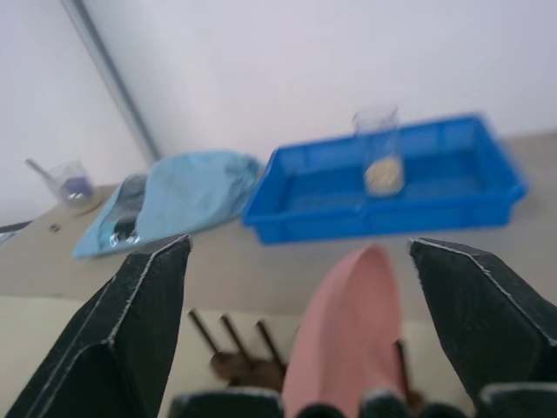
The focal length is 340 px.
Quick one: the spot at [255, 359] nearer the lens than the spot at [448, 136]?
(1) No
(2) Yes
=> (2)
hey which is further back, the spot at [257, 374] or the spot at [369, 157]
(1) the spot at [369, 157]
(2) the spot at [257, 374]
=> (1)
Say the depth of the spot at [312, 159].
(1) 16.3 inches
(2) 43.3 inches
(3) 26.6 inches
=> (3)
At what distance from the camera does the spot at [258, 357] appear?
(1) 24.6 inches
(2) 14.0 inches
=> (2)
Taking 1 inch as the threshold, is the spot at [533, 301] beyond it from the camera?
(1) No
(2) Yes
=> (2)
